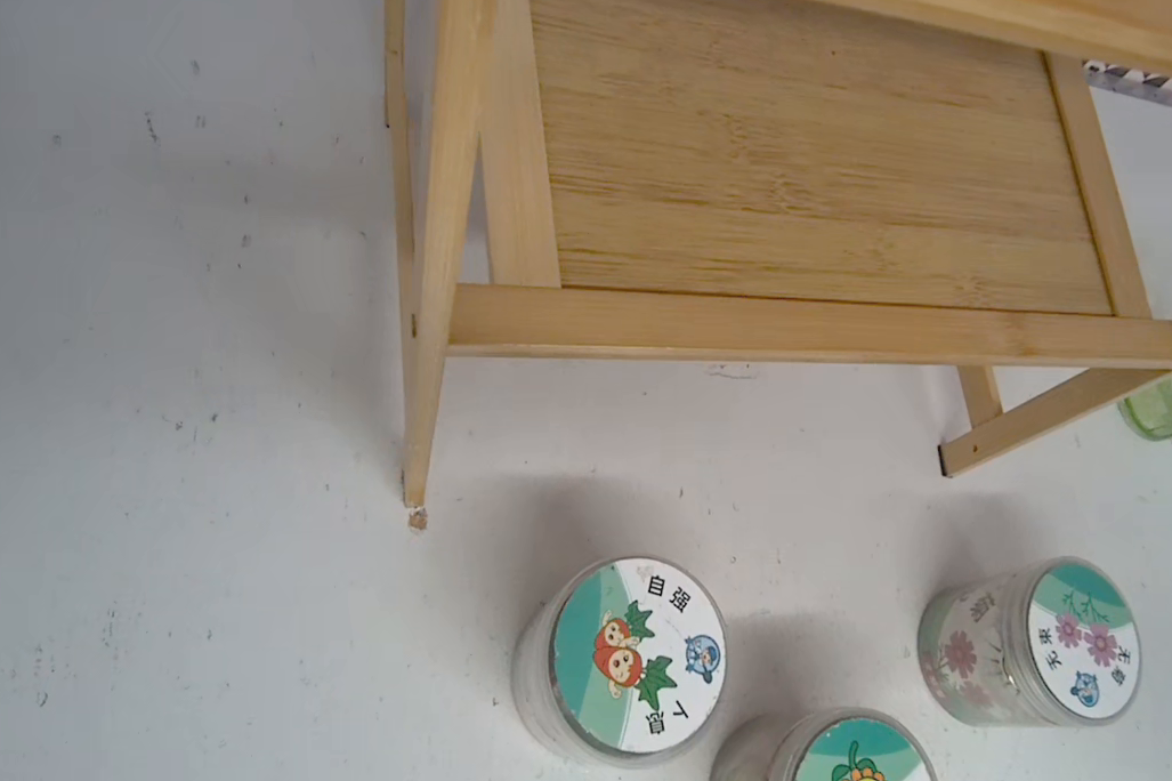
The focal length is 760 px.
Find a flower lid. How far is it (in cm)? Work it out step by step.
Position in the image: (635, 652)
Opposite edges: (551, 655), (725, 655)
Size in pixels = 725 - 551 = 174 px
Physical size ≈ 7.5 cm
Depth = focal length · physical size / size in pixels = 760 · 7.5 / 174 = 32.8 cm
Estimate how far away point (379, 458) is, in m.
0.39
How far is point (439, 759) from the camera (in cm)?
36.1
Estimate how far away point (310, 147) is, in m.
0.42
